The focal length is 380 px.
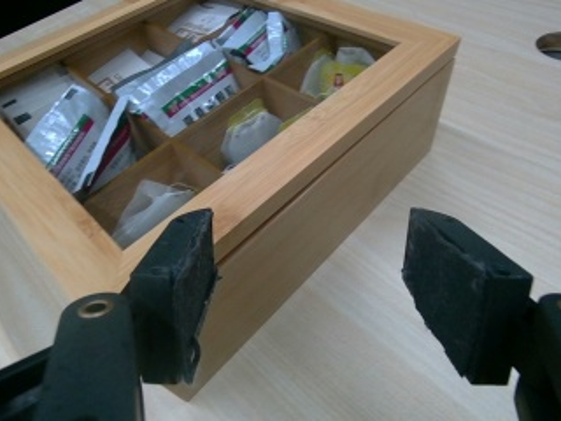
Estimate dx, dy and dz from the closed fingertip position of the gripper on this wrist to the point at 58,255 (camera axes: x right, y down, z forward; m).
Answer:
(-0.090, 0.010, 0.028)

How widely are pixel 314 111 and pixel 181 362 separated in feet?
0.447

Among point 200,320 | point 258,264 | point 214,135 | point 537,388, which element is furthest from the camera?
point 214,135

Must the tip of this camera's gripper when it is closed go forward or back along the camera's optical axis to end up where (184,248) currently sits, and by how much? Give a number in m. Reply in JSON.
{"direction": "back", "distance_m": 0.032}

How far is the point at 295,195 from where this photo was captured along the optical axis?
168mm

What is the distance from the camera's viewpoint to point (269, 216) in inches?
6.17

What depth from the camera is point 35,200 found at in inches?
6.27

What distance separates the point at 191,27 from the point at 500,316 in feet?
0.990

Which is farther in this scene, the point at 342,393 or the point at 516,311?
the point at 342,393

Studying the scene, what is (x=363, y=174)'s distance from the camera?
209 millimetres

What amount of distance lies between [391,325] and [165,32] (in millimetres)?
256

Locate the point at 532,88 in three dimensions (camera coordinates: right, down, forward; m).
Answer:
(0.205, -0.099, 0.310)

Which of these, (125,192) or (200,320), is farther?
(125,192)

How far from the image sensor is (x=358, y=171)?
0.658 ft

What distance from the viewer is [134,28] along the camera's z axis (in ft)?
0.960

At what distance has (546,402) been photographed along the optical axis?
63 mm

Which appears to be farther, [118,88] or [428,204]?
[428,204]

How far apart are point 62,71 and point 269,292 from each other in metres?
0.216

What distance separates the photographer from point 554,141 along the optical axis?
27.3 centimetres

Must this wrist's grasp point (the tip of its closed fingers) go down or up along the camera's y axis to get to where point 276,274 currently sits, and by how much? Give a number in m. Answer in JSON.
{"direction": "down", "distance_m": 0.025}

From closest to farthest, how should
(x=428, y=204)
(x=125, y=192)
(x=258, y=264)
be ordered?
1. (x=258, y=264)
2. (x=125, y=192)
3. (x=428, y=204)

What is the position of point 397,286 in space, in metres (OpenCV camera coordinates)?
(0.066, 0.043, 0.218)

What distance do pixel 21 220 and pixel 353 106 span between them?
0.153 metres

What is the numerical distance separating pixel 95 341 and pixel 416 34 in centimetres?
22.8

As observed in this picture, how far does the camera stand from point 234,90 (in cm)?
24.1

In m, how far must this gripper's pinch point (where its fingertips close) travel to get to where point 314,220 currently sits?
0.080

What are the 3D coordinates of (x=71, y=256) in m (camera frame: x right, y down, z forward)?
(-0.078, 0.017, 0.140)
